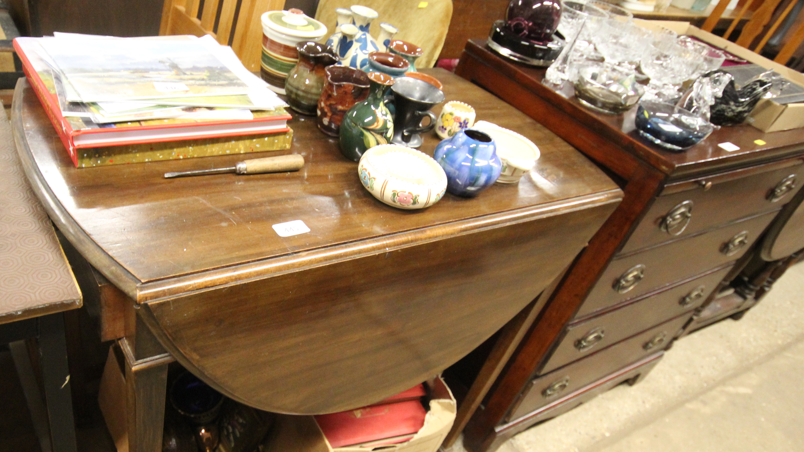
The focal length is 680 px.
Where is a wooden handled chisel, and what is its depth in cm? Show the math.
Pixel: (251, 166)
Edge pixels: (164, 176), (302, 161)
Span in the image = √((302 − 164)² + (176 − 161)²) = 139 px
Physical span ≈ 19.5 cm
Distance = focal length × physical span ÷ span in the image = 680 × 19.5 ÷ 139 = 95.4 cm
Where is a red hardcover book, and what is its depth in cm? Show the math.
Pixel: (134, 129)
Edge pixels: (40, 101), (288, 131)
Span in the image = √((288 − 40)² + (131 − 101)²) = 250 px
Physical span ≈ 33.3 cm
Distance = focal length × physical span ÷ span in the image = 680 × 33.3 ÷ 250 = 90.6 cm
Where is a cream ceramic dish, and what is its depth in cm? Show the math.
Pixel: (402, 176)
Edge pixels: (359, 162), (443, 190)
Span in the image = √((443 − 359)² + (190 − 162)²) = 89 px
Physical span ≈ 12.5 cm
Distance = focal length × physical span ÷ span in the image = 680 × 12.5 ÷ 89 = 95.5 cm
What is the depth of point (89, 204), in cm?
82.5
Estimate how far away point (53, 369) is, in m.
0.842
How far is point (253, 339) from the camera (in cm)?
83.8
